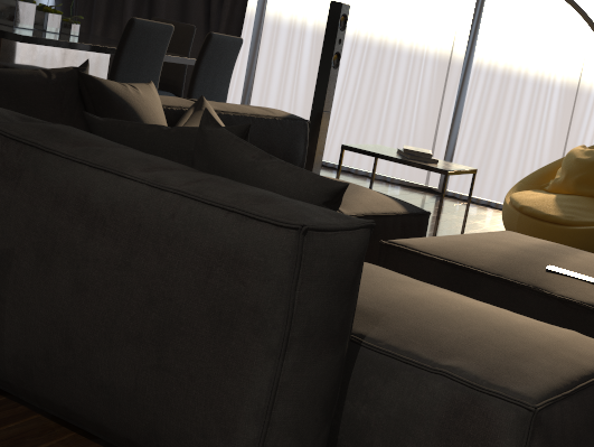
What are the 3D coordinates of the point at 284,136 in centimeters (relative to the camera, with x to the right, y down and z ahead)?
(-5, -42, 492)

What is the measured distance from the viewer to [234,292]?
2196mm

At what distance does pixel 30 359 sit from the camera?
8.47 ft

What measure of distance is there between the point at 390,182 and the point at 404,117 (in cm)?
56

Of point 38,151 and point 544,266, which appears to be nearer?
point 38,151

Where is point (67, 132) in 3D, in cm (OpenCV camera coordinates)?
(-56, -23, 268)

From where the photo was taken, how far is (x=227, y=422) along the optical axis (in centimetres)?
222

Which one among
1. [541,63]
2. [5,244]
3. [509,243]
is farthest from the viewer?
[541,63]

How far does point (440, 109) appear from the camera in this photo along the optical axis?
26.9ft

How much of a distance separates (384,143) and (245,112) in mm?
3774

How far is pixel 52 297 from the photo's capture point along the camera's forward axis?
8.22ft

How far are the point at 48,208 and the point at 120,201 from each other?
8.7 inches

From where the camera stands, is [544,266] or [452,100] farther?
[452,100]

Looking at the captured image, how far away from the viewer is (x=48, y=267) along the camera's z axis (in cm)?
252

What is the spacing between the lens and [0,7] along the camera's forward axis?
19.9 ft

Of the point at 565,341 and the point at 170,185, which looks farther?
the point at 565,341

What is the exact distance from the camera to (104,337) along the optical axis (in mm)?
2399

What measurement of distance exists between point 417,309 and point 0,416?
3.47ft

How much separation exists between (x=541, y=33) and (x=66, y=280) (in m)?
6.13

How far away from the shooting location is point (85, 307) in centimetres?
243

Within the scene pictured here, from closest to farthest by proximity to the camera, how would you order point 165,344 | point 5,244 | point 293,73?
point 165,344 → point 5,244 → point 293,73

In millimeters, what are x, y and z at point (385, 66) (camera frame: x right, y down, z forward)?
(741, -1322, 8372)

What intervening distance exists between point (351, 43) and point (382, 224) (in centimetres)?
446
